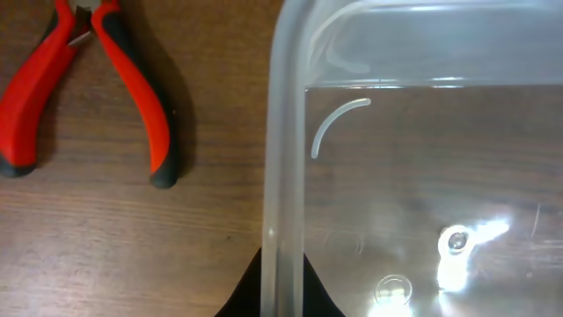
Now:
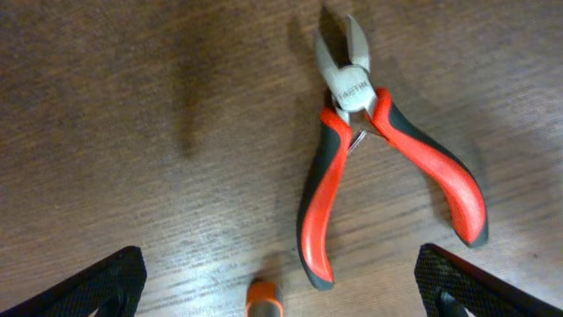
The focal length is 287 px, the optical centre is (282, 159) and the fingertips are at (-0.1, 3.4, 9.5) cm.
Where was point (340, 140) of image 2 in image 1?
[59, 19]
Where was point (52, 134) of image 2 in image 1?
out of view
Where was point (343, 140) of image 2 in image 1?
[61, 20]
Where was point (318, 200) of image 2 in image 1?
[21, 72]
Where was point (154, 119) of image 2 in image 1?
out of view
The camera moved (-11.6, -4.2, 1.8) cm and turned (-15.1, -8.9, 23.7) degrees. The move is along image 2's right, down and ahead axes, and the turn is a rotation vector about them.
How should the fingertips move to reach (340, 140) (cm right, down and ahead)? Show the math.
Match in image 1: (59, 19)
Lens distortion: small
With the camera's turn undone = (59, 19) rotated by (15.1, 8.9, -23.7) degrees = (50, 38)
Disparity in x = 50 - 340 = -290 px
Pixels from centre = 50 - 282 = -232 px
Depth = (focal length * move right - pixels from centre * move ahead) / disparity = (287 * (-11.6) - (-232) * 1.8) / (-290) = (-3329.2 - (-417.6)) / (-290) = -2911.6 / (-290) = 10.0 cm
Right of the camera = (x - centre x) * depth / focal length = (340 - 282) * 10.0 / 287 = 2.0 cm
Down from the camera = (y - centre y) * depth / focal length = (140 - 159) * 10.0 / 287 = -0.7 cm
Offset = (right, down, depth) - fingertips = (2.0, -0.7, 10.0) - (-0.1, 3.4, 9.5) = (2.1, -4.1, 0.5) cm
Between the fingers? no
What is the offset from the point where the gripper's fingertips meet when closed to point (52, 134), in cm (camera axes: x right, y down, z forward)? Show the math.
Match in image 1: out of view, so can't triangulate
Depth: about 11.2 cm
Right of the camera = (x - centre x) * depth / focal length = (52 - 282) * 11.2 / 287 = -9.0 cm
Down from the camera = (y - centre y) * depth / focal length = (134 - 159) * 11.2 / 287 = -1.0 cm
Offset = (right, down, depth) - fingertips = (-9.0, -1.0, 11.2) - (-0.1, 3.4, 9.5) = (-8.9, -4.4, 1.7) cm
Between the fingers? no
